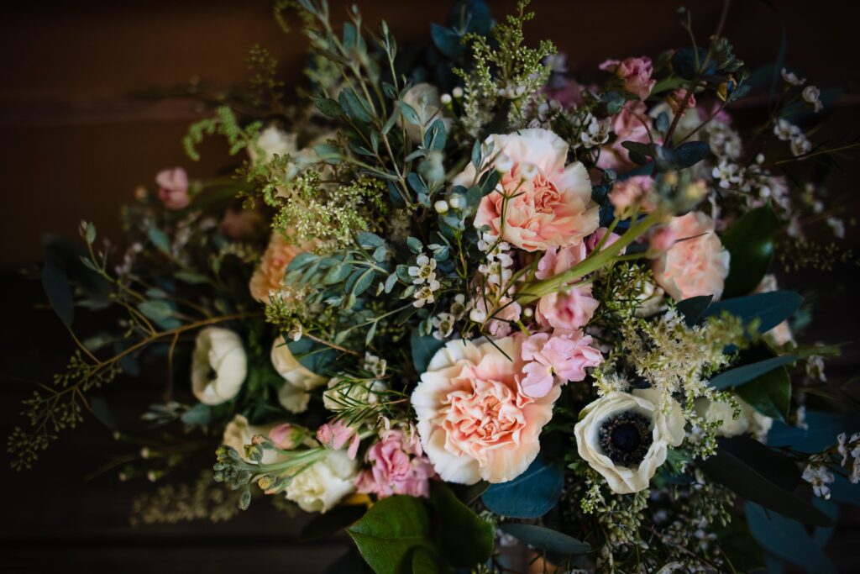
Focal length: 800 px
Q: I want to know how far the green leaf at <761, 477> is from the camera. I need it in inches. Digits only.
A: 15.9
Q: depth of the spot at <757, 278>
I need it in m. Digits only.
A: 0.447
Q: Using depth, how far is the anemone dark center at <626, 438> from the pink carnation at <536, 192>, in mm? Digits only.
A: 134
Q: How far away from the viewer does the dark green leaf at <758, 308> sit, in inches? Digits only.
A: 16.6
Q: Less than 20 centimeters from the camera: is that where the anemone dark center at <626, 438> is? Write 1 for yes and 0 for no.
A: 0
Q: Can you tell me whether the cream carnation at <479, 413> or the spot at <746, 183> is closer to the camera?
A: cream carnation at <479, 413>
